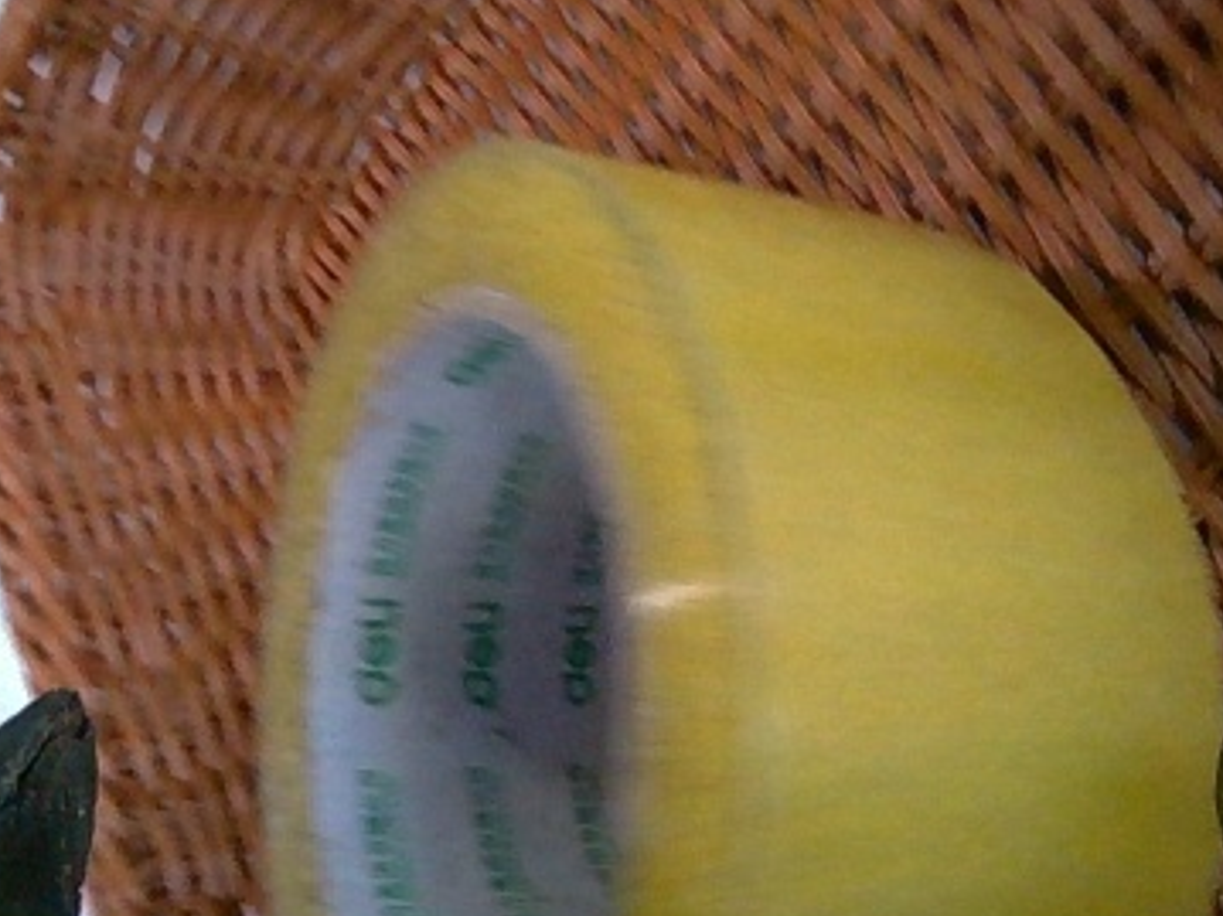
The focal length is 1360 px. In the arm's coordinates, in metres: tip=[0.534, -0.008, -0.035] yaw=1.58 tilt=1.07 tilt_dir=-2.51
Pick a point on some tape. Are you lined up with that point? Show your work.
Tape: at (751, 692)
Spot straight below the gripper: (651, 734)
Error right in the image ≈ 0.010 m
Error up in the image ≈ 0.002 m
Image right, in the arm's axes = (cos(yaw), sin(yaw)) = (cos(1.58), sin(1.58)) = (-0.009, 1.000)
Image up, in the arm's axes = (-sin(yaw), cos(yaw)) = (-1.000, -0.009)
Move = error right × image right + error up × image up = 0.010 × (-0.009, 1.000) + 0.002 × (-1.000, -0.009) = (-0.002, 0.010) m
Goal = tip + move = (0.534, -0.008) + (-0.002, 0.010) = (0.532, 0.002) m
Distance to move = √((-0.002)² + 0.010²) = 0.010 m
Lined up (within 0.02 m)? 0.010 < 0.02, so yes
